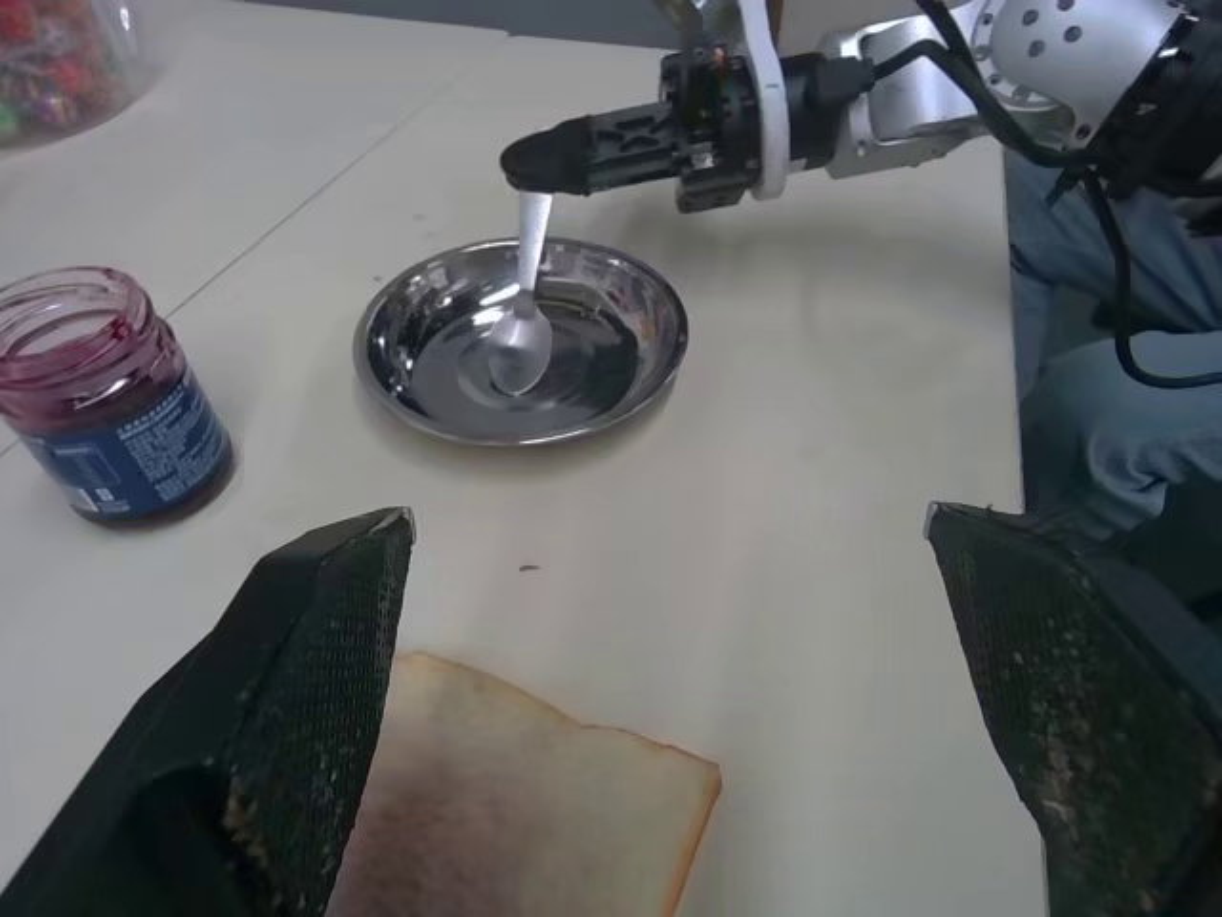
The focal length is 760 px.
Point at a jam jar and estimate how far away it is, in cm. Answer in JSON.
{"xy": [104, 400], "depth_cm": 23.6}
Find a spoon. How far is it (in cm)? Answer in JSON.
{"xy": [520, 342], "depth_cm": 33.7}
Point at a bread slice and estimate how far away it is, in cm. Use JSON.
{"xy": [503, 807], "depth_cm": 19.4}
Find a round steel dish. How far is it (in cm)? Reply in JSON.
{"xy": [617, 316], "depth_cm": 34.1}
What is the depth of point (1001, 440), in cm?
30.0
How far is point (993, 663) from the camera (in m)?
0.085
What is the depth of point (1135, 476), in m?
0.681
